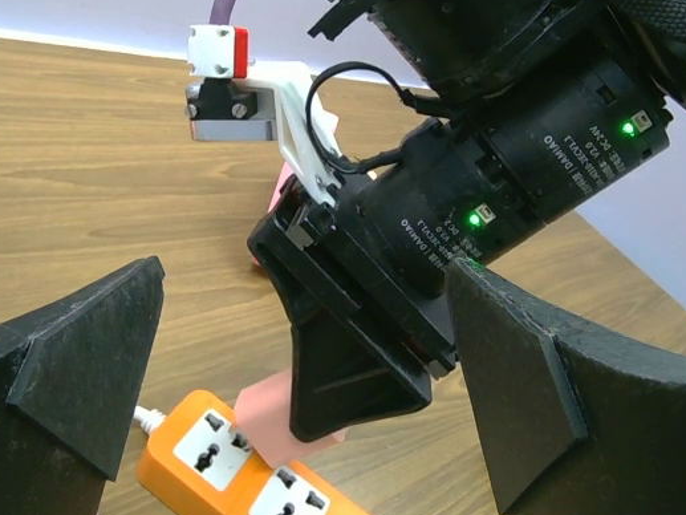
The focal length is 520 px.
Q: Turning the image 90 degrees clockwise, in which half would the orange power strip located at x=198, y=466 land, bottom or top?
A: Top
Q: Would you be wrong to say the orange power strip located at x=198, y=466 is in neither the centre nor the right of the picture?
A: No
